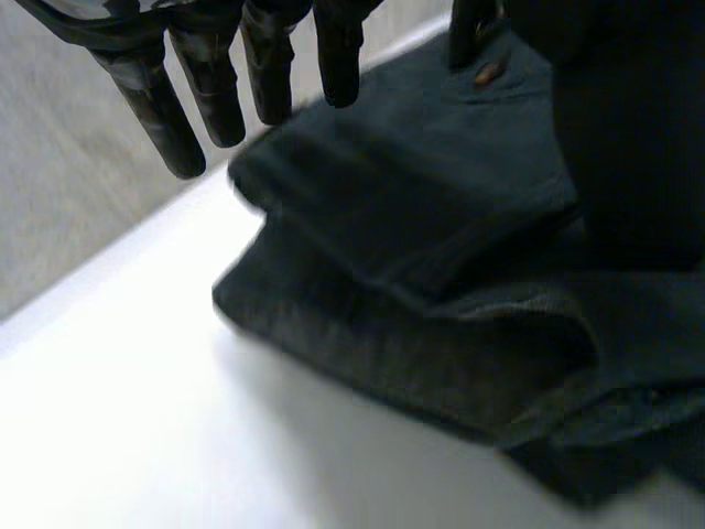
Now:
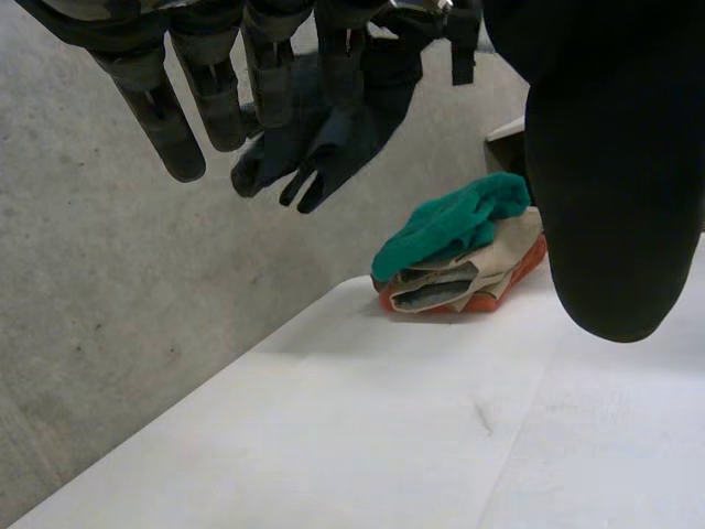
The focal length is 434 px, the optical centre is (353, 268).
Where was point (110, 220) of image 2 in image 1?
out of view
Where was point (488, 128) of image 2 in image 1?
out of view
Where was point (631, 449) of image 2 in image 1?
out of view
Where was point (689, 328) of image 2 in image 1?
out of view
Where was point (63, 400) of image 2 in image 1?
[119, 140]
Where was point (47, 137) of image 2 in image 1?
out of view
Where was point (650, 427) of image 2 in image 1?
out of view
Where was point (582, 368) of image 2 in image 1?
out of view
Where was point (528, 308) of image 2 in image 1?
out of view
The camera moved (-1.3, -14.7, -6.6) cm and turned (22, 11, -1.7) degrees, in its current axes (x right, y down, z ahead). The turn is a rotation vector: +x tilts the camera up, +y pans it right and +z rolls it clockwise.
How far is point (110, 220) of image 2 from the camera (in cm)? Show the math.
Match in image 1: out of view, so can't triangulate
Estimated depth ~ 64.7 cm
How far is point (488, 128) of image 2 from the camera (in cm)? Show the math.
Match in image 1: out of view, so can't triangulate
Estimated depth ~ 172.4 cm
